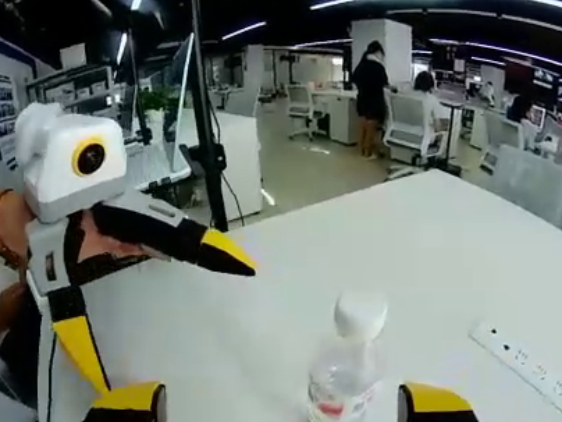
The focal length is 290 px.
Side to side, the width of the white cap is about 3.1 cm.
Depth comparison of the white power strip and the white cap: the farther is the white power strip.
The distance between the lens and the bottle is 18.2 cm.
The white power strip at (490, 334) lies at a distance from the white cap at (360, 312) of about 31.7 cm.
